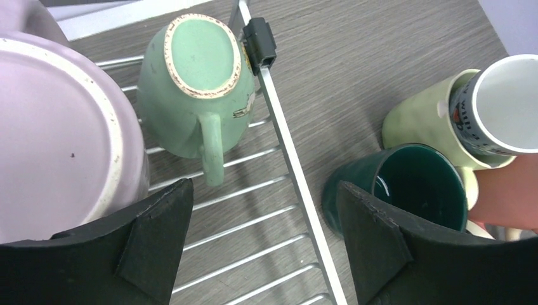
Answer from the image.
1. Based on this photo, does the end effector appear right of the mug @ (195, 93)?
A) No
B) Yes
B
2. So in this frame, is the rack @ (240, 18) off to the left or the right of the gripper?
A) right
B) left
B
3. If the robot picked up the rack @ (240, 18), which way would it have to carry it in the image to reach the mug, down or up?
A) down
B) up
A
